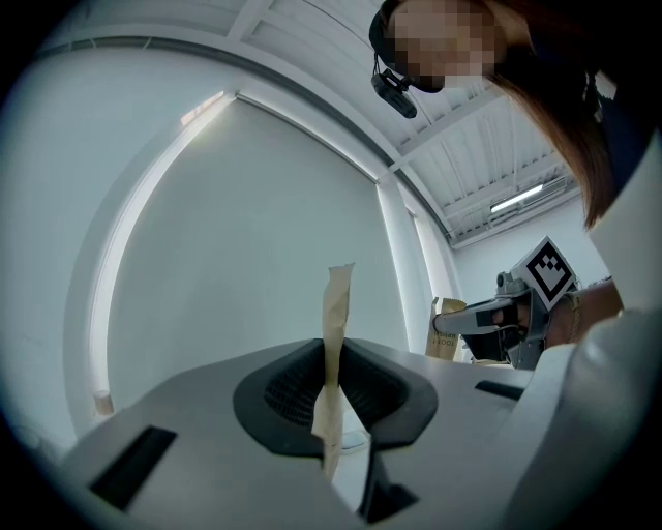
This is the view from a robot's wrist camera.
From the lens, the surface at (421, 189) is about 202.8 cm away.
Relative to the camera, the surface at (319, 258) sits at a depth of 76.9 cm.
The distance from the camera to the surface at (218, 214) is 50.5 cm.
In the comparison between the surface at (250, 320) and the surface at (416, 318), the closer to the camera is the surface at (250, 320).
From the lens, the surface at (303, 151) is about 99.7 cm away.
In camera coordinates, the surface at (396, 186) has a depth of 166.3 cm.
